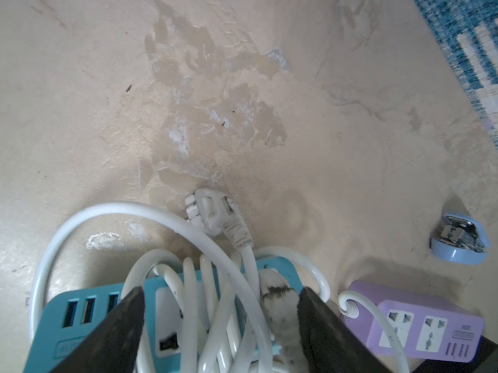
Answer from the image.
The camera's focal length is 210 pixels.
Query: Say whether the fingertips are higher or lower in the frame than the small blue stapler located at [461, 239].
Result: lower
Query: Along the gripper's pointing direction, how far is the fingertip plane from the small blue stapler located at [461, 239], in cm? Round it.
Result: around 11 cm
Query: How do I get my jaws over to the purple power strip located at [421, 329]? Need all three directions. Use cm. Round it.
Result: right: 20 cm, down: 12 cm, forward: 7 cm
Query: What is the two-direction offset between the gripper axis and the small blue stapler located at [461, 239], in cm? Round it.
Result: right: 25 cm, down: 6 cm
